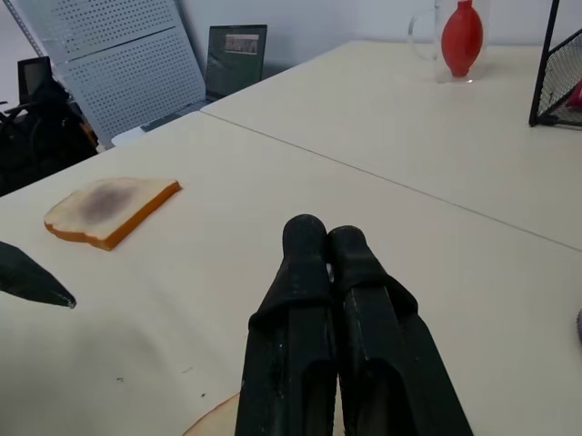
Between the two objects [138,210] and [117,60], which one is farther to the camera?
[117,60]

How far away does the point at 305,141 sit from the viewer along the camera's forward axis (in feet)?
1.420

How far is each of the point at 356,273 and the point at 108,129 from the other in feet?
4.791

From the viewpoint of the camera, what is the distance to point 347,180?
34.1 cm

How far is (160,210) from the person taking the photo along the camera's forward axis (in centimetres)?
37.9

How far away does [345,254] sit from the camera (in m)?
0.083

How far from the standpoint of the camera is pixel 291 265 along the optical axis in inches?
3.03

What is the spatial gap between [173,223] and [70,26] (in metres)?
1.185

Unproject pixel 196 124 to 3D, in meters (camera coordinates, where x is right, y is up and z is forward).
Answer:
(-0.148, 0.154, 0.586)

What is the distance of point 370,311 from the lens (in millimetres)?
64

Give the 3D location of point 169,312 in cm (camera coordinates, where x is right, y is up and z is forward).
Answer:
(-8.4, -6.7, 25.4)

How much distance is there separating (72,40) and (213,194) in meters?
1.161

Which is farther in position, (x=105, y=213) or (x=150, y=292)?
(x=105, y=213)

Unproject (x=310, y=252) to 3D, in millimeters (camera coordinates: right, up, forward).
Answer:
(6, -8, 84)

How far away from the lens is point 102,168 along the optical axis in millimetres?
524

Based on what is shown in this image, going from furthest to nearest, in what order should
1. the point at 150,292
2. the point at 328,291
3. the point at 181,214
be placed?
the point at 181,214, the point at 150,292, the point at 328,291

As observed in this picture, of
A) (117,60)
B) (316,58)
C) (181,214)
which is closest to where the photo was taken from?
(181,214)

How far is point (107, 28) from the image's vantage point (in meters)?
1.214

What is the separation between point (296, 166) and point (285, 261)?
31.2 cm

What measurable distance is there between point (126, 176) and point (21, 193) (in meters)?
0.187

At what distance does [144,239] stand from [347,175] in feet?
0.674

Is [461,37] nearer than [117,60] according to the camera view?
Yes

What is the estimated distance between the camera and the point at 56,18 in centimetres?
112.6
